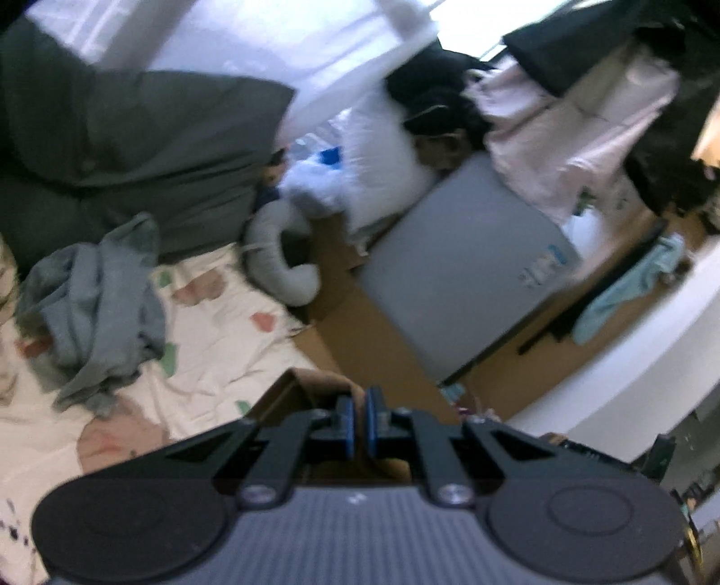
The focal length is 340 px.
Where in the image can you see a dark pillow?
(135, 135)

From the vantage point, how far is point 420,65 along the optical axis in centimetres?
73.2

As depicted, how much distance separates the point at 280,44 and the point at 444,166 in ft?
1.867

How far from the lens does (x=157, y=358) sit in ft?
1.848

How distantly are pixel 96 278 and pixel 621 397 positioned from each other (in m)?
1.179

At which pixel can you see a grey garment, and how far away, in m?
[99,302], 0.394 m

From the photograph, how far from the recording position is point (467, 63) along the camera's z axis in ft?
2.660

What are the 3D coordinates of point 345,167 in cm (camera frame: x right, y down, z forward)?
(-3.0, -47.1, 95.3)

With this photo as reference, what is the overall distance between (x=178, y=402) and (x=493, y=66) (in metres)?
1.369

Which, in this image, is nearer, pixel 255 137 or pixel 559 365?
pixel 255 137

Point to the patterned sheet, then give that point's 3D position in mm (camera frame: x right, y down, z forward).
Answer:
[216, 324], at (-321, 8, 730)

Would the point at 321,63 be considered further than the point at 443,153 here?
No

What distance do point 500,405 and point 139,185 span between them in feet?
4.122

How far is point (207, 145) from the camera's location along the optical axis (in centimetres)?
57.1

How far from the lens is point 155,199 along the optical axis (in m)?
0.567

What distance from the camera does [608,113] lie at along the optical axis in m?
0.603

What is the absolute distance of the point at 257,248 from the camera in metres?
0.789

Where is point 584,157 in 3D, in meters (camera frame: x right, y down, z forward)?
(0.522, -0.374, 0.564)

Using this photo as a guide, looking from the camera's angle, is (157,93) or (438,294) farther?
(438,294)

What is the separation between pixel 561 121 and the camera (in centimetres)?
67.3
